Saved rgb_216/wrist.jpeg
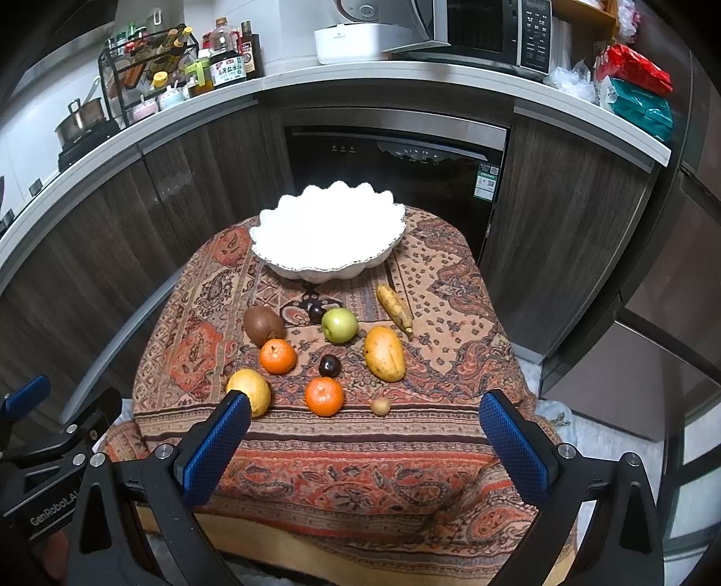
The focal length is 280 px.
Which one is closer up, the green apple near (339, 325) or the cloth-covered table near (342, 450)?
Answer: the cloth-covered table
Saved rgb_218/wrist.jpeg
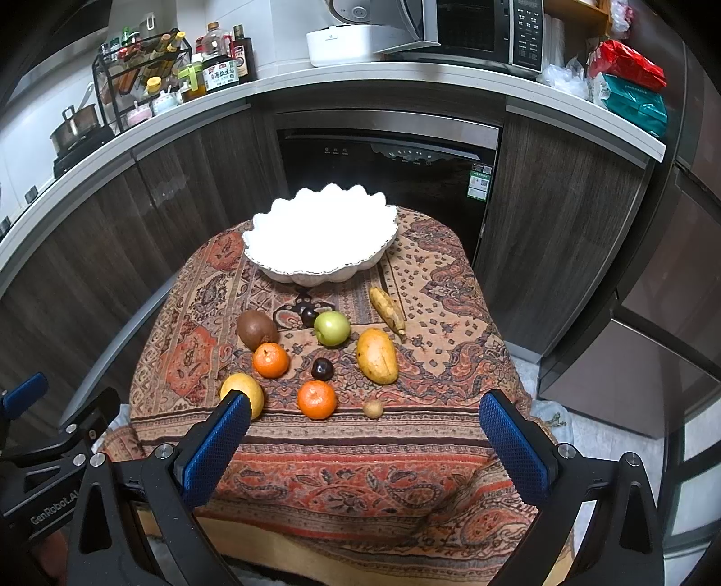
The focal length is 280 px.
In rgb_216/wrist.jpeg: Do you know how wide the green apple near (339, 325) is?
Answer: approximately 4.9 centimeters
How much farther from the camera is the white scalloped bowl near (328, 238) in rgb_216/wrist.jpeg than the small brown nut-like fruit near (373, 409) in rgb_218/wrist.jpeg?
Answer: 23.2 centimeters
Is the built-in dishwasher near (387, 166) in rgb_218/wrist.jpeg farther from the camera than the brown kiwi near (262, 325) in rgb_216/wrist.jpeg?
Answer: yes
